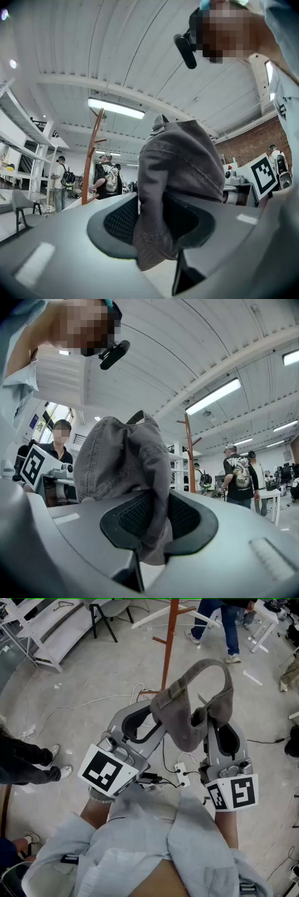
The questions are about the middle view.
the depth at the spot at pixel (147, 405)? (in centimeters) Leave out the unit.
220.4
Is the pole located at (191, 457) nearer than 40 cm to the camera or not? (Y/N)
N.
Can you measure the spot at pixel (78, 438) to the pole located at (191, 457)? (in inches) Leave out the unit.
309.1
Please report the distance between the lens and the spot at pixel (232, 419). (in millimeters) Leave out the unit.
2104
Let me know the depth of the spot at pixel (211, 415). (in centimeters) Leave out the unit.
181.5
